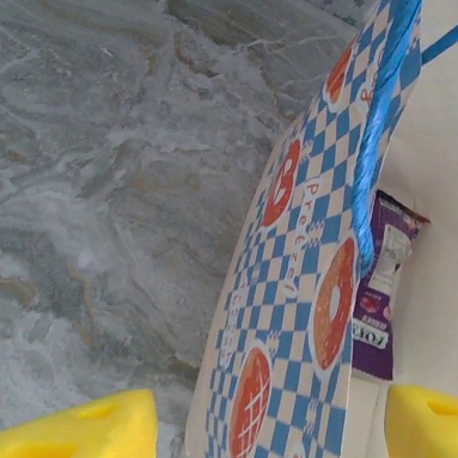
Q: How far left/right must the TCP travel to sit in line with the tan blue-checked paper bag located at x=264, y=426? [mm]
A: 1 millimeter to the left
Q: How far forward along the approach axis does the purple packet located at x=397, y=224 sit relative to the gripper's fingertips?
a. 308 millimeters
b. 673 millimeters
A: a.
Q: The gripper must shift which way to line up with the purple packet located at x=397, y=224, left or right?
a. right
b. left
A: a.
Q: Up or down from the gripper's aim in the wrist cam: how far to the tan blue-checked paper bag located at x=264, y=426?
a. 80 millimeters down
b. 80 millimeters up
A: a.
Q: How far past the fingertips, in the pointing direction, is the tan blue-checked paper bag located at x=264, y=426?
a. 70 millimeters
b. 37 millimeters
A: a.
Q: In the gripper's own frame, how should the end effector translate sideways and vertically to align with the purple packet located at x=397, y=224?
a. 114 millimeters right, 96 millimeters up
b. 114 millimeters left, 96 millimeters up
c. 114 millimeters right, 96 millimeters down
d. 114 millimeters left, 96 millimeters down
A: c.
